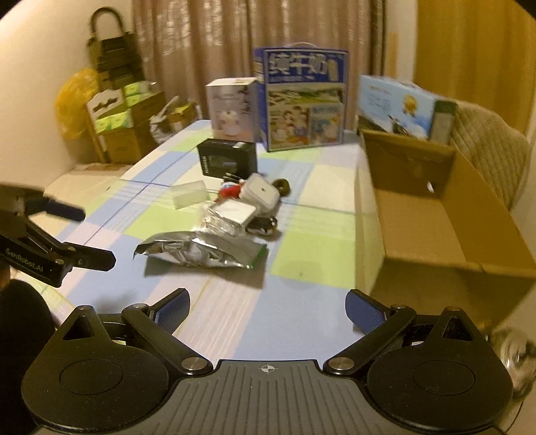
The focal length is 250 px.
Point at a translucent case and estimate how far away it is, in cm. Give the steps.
Pixel: (189, 194)
Opposite edges: (171, 198), (207, 189)
Size in pixels = √((207 − 171)² + (198 − 189)²) = 37 px
True size ≈ 7.4 cm
Depth = focal length × true size / size in pixels = 250 × 7.4 / 37 = 50.0 cm
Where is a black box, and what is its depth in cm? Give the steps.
Pixel: (228, 160)
Opposite edges: (227, 173), (228, 140)
Size in pixels = √((228 − 227)² + (173 − 140)²) = 33 px
True size ≈ 7.1 cm
Depth = focal length × true size / size in pixels = 250 × 7.1 / 33 = 53.8 cm
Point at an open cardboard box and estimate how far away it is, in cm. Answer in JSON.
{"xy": [435, 214], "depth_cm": 42.4}
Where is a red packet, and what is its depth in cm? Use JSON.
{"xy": [231, 190], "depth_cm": 44.2}
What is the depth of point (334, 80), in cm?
53.6
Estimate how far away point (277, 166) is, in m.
0.58
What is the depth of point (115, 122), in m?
1.08
